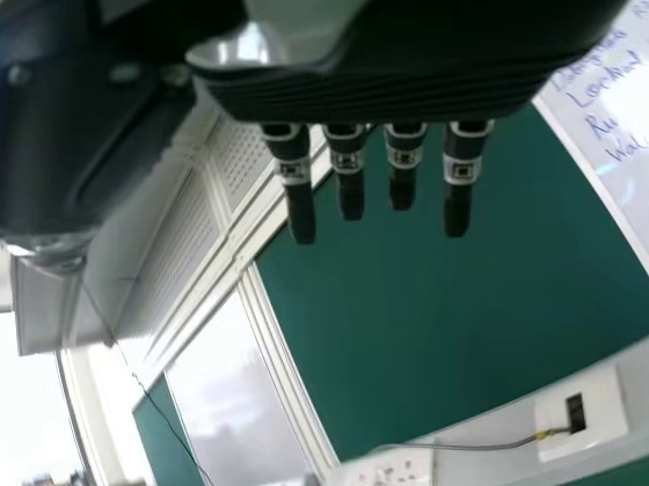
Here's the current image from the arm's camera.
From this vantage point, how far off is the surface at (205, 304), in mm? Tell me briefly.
Looks like 1188 millimeters.
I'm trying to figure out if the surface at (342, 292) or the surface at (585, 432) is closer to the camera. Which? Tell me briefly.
the surface at (585, 432)
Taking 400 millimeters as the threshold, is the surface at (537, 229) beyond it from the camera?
yes
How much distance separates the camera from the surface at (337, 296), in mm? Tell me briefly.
795 millimeters.
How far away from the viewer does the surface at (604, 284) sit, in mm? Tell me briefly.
Depth: 452 millimeters.
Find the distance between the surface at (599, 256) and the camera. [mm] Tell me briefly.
Close to 455 millimeters.
